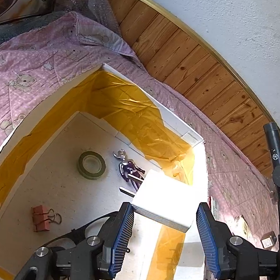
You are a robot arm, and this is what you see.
The breadth of the white block at (164, 204) is about 4 centimeters.
Of the white block at (164, 204) and the pink binder clip at (42, 219), the shallower in depth is the white block.
